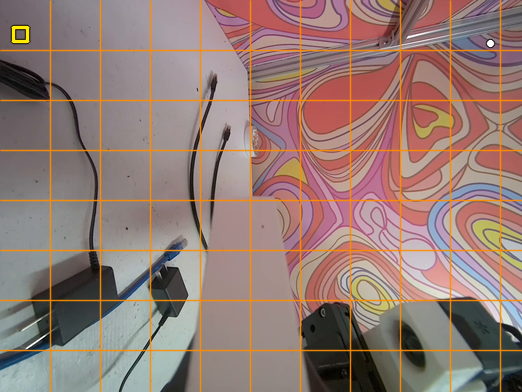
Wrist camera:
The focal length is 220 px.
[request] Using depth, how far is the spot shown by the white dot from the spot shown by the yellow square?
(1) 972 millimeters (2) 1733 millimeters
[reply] (1) 972 millimeters
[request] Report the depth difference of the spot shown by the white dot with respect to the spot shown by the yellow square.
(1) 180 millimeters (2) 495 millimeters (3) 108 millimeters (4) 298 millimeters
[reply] (2) 495 millimeters
